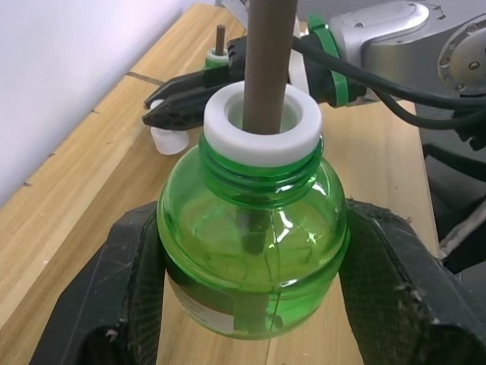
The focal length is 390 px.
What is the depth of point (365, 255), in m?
0.08
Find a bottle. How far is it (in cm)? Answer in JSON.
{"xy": [251, 208], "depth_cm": 7.3}
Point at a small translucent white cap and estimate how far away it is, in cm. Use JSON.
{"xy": [171, 142], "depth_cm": 29.5}
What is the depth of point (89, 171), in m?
0.29
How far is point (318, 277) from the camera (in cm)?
7.7
